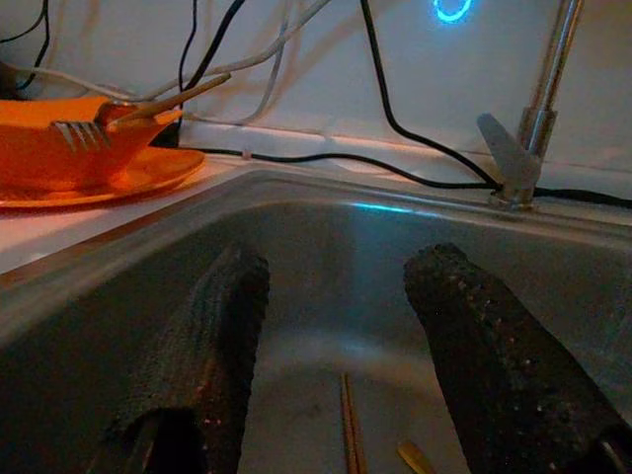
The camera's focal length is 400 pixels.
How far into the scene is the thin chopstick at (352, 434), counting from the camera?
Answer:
0.332m
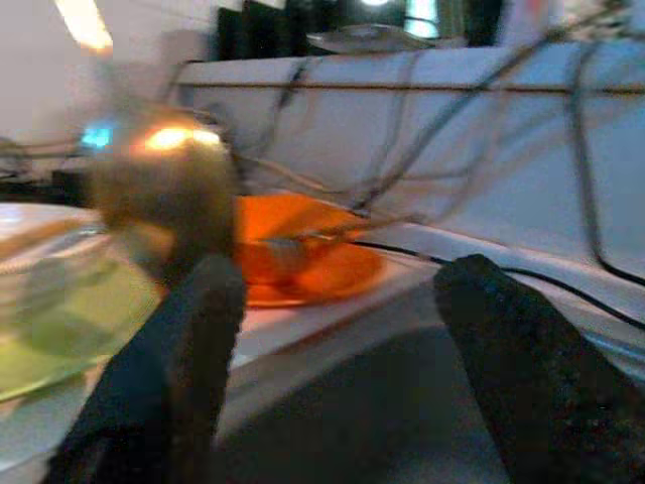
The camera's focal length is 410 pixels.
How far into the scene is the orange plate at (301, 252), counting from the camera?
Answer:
0.305m
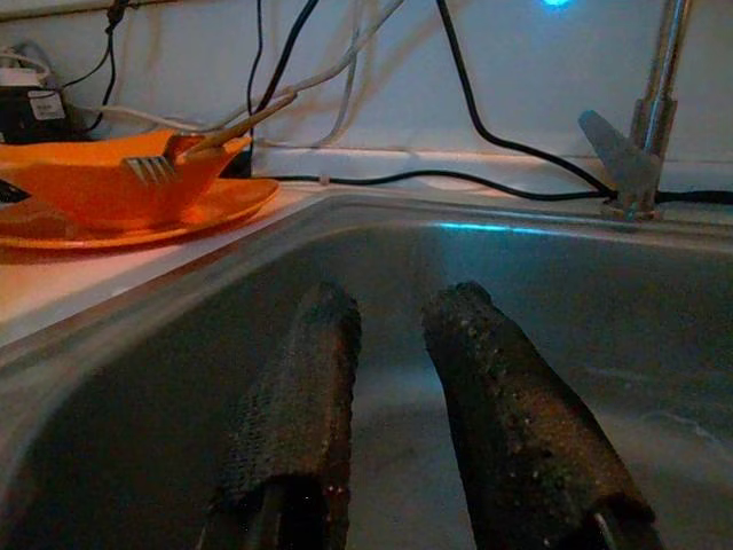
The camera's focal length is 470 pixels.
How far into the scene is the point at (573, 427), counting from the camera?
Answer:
0.061m
